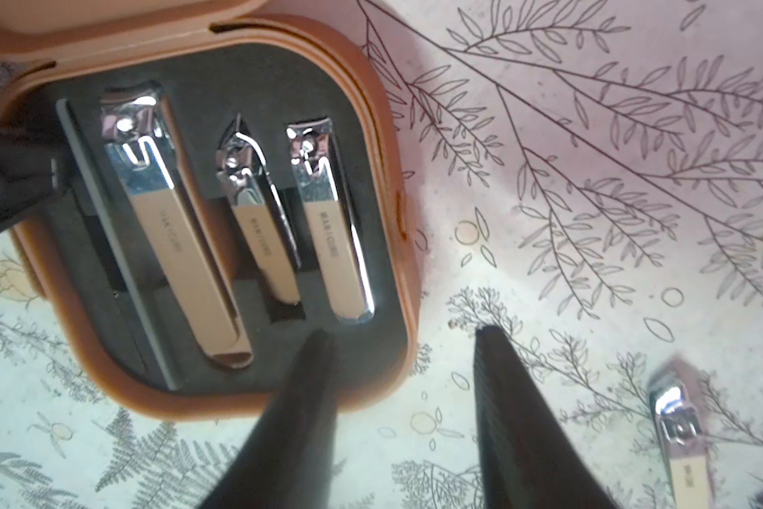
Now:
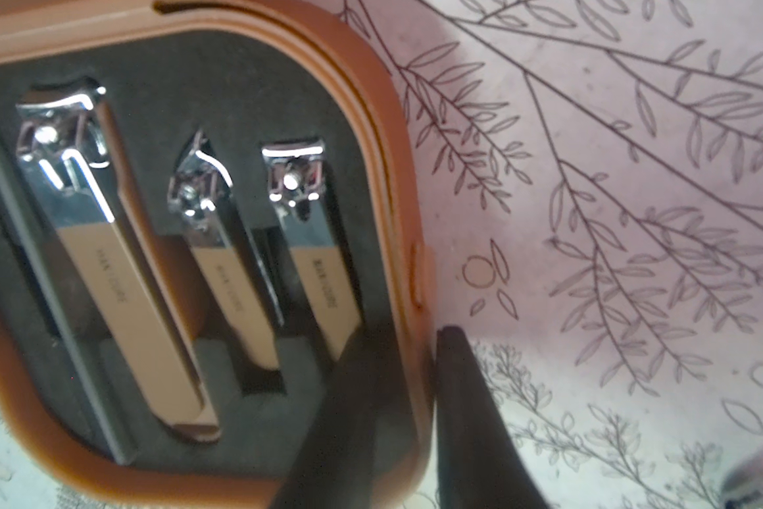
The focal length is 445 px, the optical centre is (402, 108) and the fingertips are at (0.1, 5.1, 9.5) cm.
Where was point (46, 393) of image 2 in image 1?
[107, 339]
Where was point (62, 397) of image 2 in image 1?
[121, 341]
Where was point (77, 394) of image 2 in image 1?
[135, 335]
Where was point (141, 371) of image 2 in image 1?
[190, 310]
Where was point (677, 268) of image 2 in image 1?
[607, 222]
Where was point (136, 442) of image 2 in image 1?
[183, 372]
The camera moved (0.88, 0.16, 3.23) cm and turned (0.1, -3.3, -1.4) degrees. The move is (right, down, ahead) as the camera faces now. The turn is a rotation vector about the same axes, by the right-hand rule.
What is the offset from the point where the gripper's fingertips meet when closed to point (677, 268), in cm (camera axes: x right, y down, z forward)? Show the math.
Same point in image 1: (607, 222)
Lens distortion: small
Corrected for the turn = (607, 222) rotated by (-0.1, 3.3, 1.4) degrees = (636, 232)
Disparity in x = 636 - 677 = -41 px
Pixels from centre = 636 - 402 = 234 px
Depth = (focal length × move right - pixels from centre × move ahead) / disparity = (445 × 0.88 - 234 × 3.23) / (-41) = (391.6 - 755.82) / (-41) = -364.22 / (-41) = 8.9 cm
Right of the camera ≈ 5.5 cm
Down from the camera ≈ 3.0 cm
Offset = (right, down, depth) - fingertips = (5.5, 3.0, 8.9) - (0.1, 5.1, 9.5) = (5.4, -2.1, -0.6) cm
Between the fingers? no
